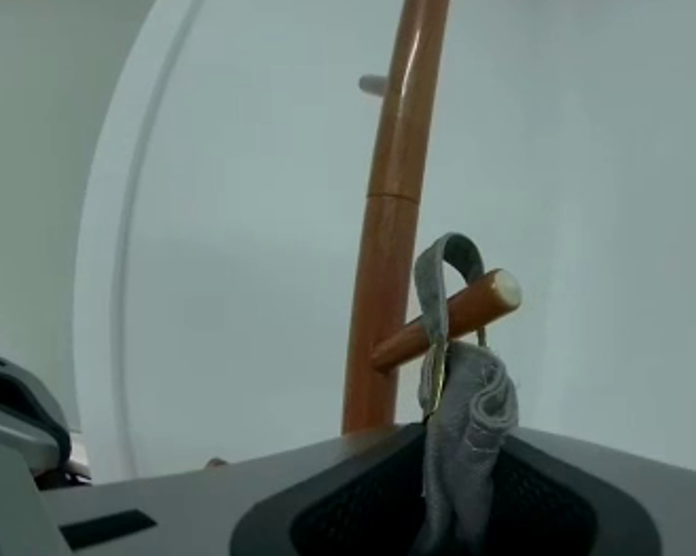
The z-distance from the camera to the low peg @ (474, 303) is 110 millimetres.
The spot at (489, 468) lies at roughly 83 millimetres from the camera.
The spot at (462, 3) has a depth from the camera of 641 millimetres.
